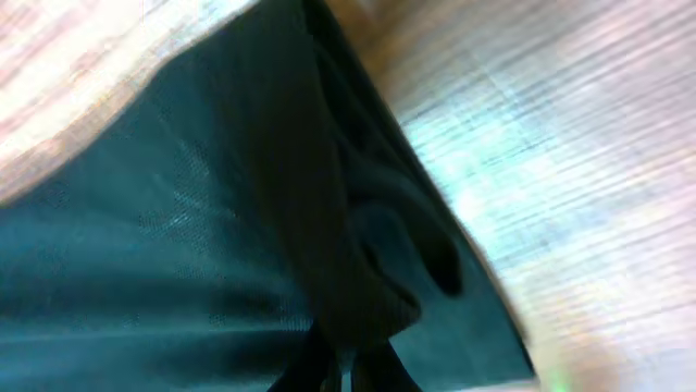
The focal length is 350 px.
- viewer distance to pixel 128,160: 10.7 cm
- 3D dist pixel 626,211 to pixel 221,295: 13.7 cm
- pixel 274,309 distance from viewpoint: 12.7 cm
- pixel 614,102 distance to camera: 8.7 cm
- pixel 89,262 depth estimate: 13.0 cm
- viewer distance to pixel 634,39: 7.9 cm
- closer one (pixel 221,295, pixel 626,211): pixel 626,211
